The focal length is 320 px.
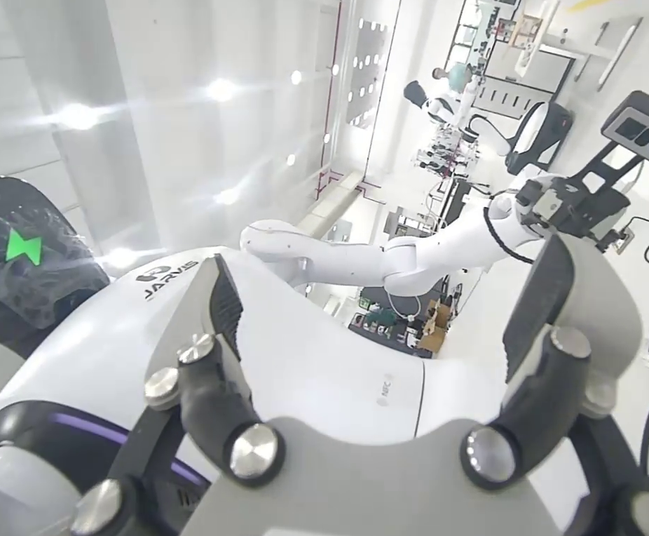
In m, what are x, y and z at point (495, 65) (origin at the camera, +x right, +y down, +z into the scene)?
(1.783, -2.118, 2.767)

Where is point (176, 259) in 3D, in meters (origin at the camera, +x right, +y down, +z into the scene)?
(-0.182, -0.016, 0.440)

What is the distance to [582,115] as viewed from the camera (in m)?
2.069

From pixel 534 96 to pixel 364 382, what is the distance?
3818 mm

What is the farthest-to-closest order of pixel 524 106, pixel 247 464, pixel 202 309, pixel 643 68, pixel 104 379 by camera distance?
pixel 524 106
pixel 643 68
pixel 104 379
pixel 202 309
pixel 247 464

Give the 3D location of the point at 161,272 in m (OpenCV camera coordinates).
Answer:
(-0.187, 0.001, 0.414)

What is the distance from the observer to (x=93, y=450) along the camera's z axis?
1.082ft

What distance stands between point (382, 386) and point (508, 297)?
9.150 ft

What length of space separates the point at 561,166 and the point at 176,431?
119.16 inches

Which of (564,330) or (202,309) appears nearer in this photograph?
(564,330)

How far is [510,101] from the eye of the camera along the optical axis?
2916 mm

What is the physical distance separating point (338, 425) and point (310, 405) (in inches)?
1.34

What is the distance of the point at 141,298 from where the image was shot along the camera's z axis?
1.253 ft

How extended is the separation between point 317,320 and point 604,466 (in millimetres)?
369

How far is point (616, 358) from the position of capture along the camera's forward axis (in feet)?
0.218

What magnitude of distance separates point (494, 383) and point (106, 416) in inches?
14.97

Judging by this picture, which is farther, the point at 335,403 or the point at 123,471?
the point at 335,403

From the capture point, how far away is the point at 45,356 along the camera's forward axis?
36.8 centimetres

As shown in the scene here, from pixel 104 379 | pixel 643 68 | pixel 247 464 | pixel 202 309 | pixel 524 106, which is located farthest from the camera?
pixel 524 106

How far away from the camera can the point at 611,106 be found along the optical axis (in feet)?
5.556

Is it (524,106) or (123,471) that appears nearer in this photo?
(123,471)

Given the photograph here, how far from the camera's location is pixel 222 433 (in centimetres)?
7.3

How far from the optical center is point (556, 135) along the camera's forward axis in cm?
225.3
